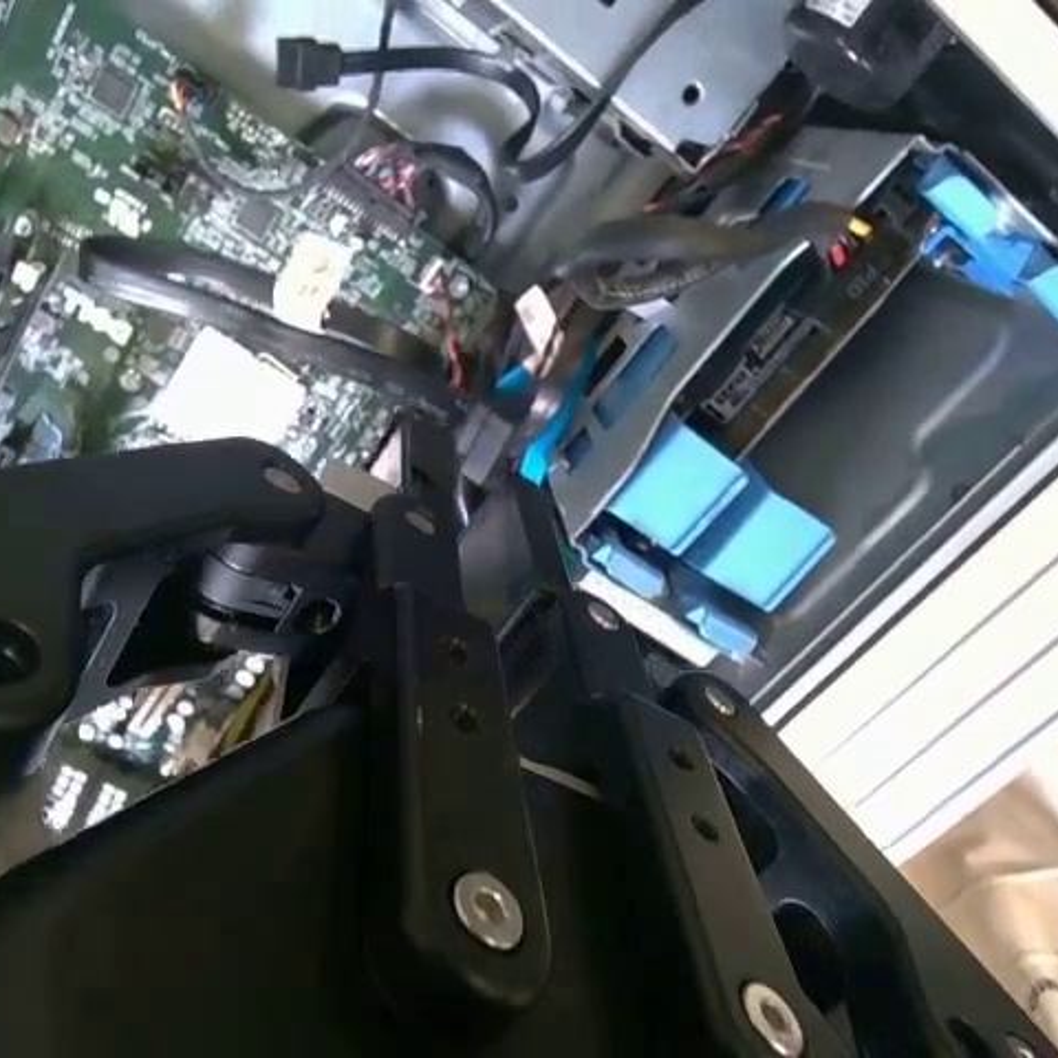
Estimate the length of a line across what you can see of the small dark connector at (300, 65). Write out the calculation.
Real span ≈ 1.9 cm
Edge pixels: (278, 65), (342, 65)
Span in pixels = 342 − 278 = 64 px
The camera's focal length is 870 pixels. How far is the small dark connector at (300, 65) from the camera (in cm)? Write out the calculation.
Distance = focal length × real span / span in pixels = 870 × 1.9 / 64 = 25.8 cm
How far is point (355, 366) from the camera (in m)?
0.186
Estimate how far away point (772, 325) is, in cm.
19.5
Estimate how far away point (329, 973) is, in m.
0.062
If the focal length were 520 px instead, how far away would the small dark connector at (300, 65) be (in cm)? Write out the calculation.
Distance = focal length × real span / span in pixels = 520 × 1.9 / 64 = 15.4 cm
